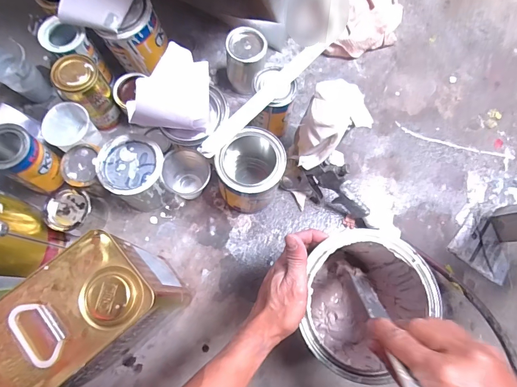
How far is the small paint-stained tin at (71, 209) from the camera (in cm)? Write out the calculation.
Edge pixels: (42, 212), (108, 212)
Physical span ≈ 11.2 cm
Span in pixels = 108 - 42 = 66 px
Focal length ≈ 340 px
Distance = focal length * physical span / span in pixels = 340 * 11.2 / 66 = 57.7 cm
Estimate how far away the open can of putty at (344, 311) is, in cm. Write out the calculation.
Edge pixels: (370, 229), (370, 384)
Physical span ≈ 22.2 cm
Span in pixels = 384 - 229 = 155 px
Distance = focal length * physical span / span in pixels = 340 * 22.2 / 155 = 48.7 cm
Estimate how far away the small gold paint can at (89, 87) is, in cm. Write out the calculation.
Edge pixels: (63, 56), (109, 129)
Physical span ≈ 15.3 cm
Span in pixels = sqrt((109 - 63)^2 + (129 - 56)^2) = 86 px
Distance = focal length * physical span / span in pixels = 340 * 15.3 / 86 = 60.5 cm
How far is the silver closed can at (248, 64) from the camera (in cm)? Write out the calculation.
Edge pixels: (246, 26), (246, 95)
Physical span ≈ 13.1 cm
Span in pixels = 95 - 26 = 69 px
Distance = focal length * physical span / span in pixels = 340 * 13.1 / 69 = 64.6 cm
